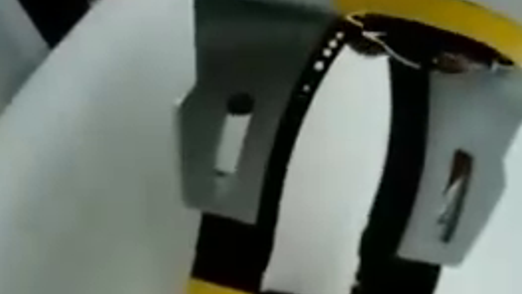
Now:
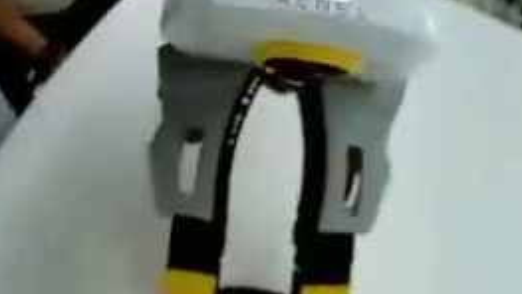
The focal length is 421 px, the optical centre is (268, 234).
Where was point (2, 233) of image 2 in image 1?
[19, 193]
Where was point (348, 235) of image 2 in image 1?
[434, 266]
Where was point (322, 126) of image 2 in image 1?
[425, 119]
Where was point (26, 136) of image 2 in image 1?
[60, 76]
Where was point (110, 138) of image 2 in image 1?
[155, 85]
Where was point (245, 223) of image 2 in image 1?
[304, 209]
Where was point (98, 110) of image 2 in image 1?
[146, 50]
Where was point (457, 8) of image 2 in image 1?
out of view
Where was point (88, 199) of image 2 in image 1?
[121, 160]
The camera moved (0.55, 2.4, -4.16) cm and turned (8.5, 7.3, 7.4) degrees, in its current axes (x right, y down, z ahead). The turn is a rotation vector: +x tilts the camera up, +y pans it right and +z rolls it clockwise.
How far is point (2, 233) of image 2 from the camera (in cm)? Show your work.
In image 1: (19, 193)
Lens distortion: too large to triangulate
Depth ≈ 20.9 cm
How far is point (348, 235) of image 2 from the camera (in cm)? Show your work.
In image 1: (434, 266)
Lens distortion: too large to triangulate
Depth ≈ 16.5 cm
